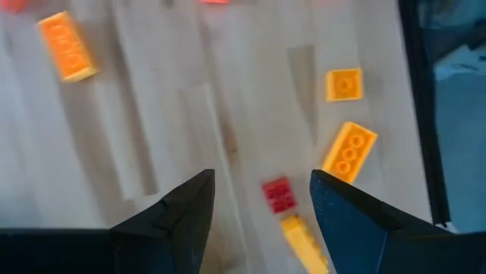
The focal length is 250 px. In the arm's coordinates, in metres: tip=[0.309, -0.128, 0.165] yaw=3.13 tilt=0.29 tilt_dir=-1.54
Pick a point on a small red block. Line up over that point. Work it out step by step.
Small red block: pixel (277, 190)
Going straight down, the gripper lands at: (255, 146)
Offset right in the image ≈ 0.026 m
Offset up in the image ≈ -0.052 m
Image right, in the arm's axes = (cos(yaw), sin(yaw)) = (cos(3.13), sin(3.13)) = (-1.000, 0.012)
Image up, in the arm's axes = (-sin(yaw), cos(yaw)) = (-0.012, -1.000)
Move = offset right × image right + offset up × image up = 0.026 × (-1.000, 0.012) + (-0.052) × (-0.012, -1.000) = (-0.025, 0.052) m
Goal = tip + move = (0.309, -0.128) + (-0.025, 0.052) = (0.284, -0.076) m
Distance to move = √((-0.025)² + 0.052²) = 0.058 m
Lined up before the move (within 0.02 m)? 0.058 ≥ 0.02, so no
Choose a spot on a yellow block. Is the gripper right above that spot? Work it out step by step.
Yellow block: pixel (301, 240)
Going straight down, the gripper lands at: (255, 146)
Offset right in the image ≈ 0.049 m
Offset up in the image ≈ -0.101 m
Image right, in the arm's axes = (cos(yaw), sin(yaw)) = (cos(3.13), sin(3.13)) = (-1.000, 0.012)
Image up, in the arm's axes = (-sin(yaw), cos(yaw)) = (-0.012, -1.000)
Move = offset right × image right + offset up × image up = 0.049 × (-1.000, 0.012) + (-0.101) × (-0.012, -1.000) = (-0.048, 0.102) m
Goal = tip + move = (0.309, -0.128) + (-0.048, 0.102) = (0.261, -0.026) m
Distance to move = √((-0.048)² + 0.102²) = 0.113 m
Lined up (within 0.02 m)? 0.113 ≥ 0.02, so no
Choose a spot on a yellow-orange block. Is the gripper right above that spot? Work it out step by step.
Yellow-orange block: pixel (74, 65)
Going straight down, the gripper lands at: (255, 146)
Offset right in the image ≈ -0.196 m
Offset up in the image ≈ 0.092 m
Image right, in the arm's axes = (cos(yaw), sin(yaw)) = (cos(3.13), sin(3.13)) = (-1.000, 0.012)
Image up, in the arm's axes = (-sin(yaw), cos(yaw)) = (-0.012, -1.000)
Move = offset right × image right + offset up × image up = -0.196 × (-1.000, 0.012) + 0.092 × (-0.012, -1.000) = (0.195, -0.094) m
Goal = tip + move = (0.309, -0.128) + (0.195, -0.094) = (0.504, -0.222) m
Distance to move = √(0.195² + (-0.094)²) = 0.216 m
Lined up (within 0.02 m)? 0.216 ≥ 0.02, so no
